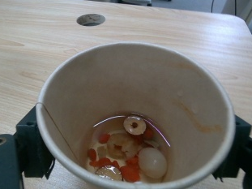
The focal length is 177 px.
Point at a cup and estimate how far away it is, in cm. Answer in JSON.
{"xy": [164, 82], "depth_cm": 10.2}
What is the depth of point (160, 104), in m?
0.12
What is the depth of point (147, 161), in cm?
11.0
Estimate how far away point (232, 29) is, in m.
0.27
